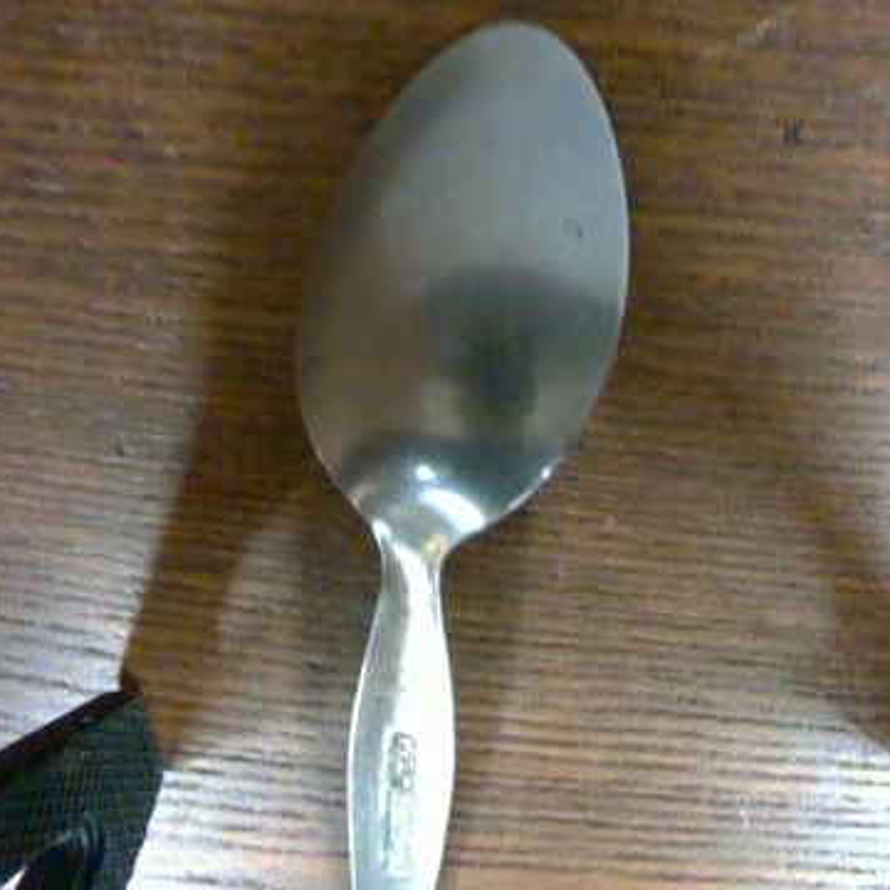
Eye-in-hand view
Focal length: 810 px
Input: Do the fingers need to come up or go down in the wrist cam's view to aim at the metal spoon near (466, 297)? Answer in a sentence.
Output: That's a move up.
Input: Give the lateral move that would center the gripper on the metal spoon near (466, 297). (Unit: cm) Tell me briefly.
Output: Around 0.6 centimetres left.
